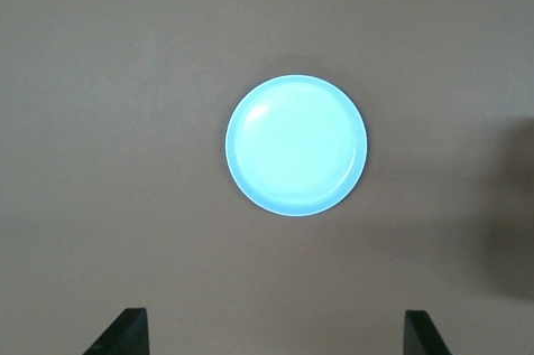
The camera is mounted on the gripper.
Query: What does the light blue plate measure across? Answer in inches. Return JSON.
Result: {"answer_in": 7.3}
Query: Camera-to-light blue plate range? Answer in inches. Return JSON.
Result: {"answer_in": 23.0}
